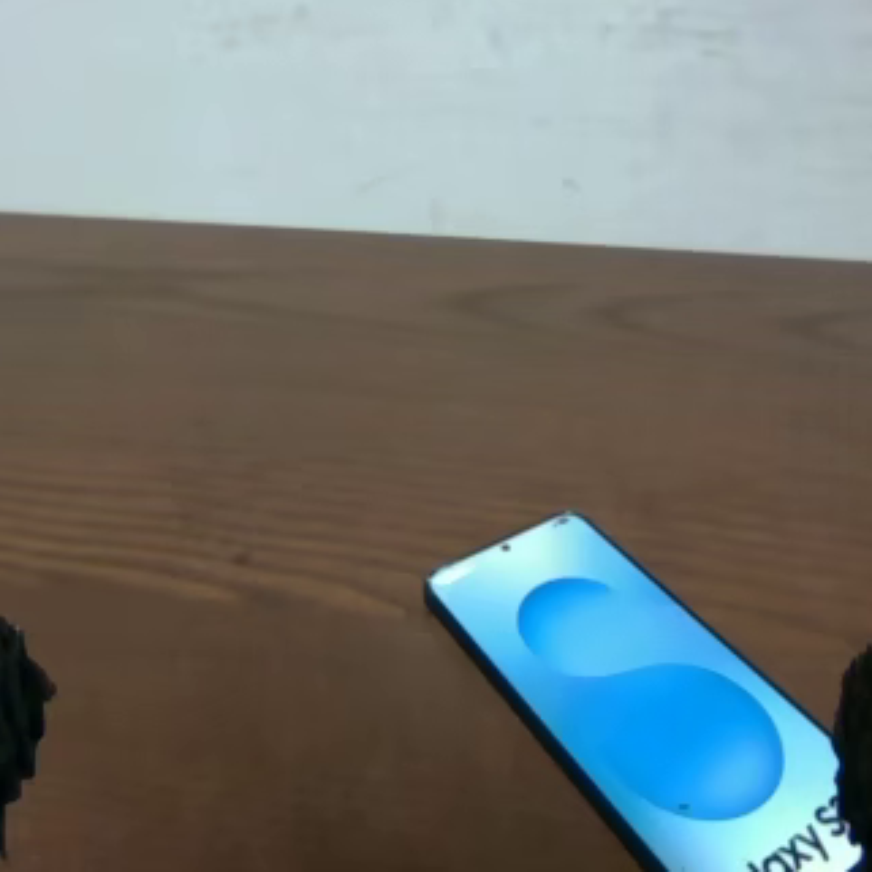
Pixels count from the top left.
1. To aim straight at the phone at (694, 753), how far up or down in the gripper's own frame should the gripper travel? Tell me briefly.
Estimate: 0.146 m down.
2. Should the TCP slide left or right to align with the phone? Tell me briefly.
The phone? right.
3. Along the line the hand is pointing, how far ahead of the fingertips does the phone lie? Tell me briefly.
0.119 m forward.
